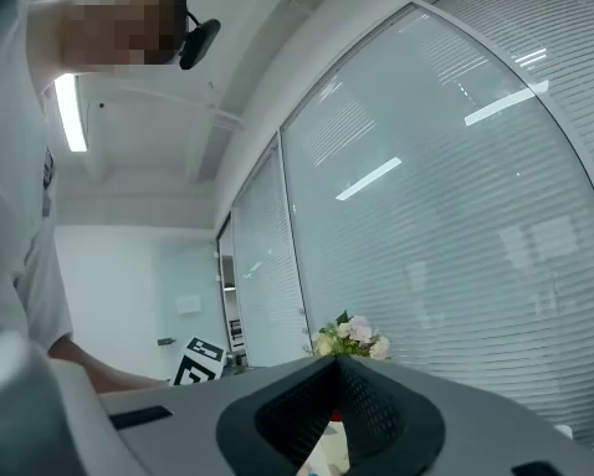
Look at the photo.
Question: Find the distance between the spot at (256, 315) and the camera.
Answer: 138.0 cm

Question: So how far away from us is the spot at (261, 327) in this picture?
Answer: 130.2 cm

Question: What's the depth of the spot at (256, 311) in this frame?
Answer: 138.4 cm

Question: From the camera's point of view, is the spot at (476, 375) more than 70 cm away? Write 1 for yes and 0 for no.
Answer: 0

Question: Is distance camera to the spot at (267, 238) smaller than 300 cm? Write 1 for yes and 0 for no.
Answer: 1

